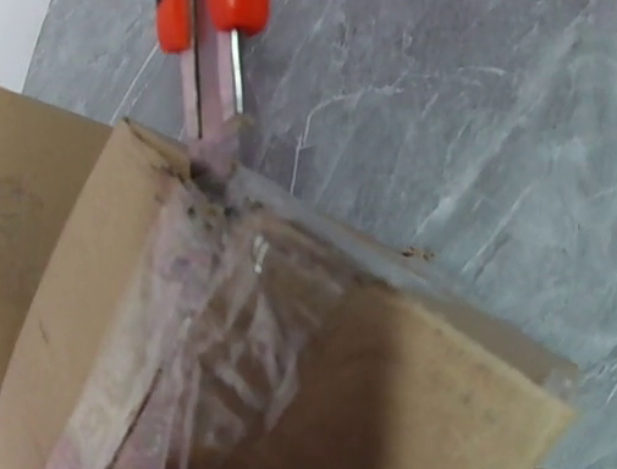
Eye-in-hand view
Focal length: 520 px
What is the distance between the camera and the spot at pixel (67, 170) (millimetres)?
214 mm
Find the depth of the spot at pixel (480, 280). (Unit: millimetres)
235 mm
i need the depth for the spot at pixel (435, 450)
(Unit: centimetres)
7 cm
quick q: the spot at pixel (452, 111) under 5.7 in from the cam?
no
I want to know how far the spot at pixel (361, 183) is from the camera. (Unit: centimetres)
28 cm
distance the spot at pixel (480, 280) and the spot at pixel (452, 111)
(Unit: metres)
0.09 m
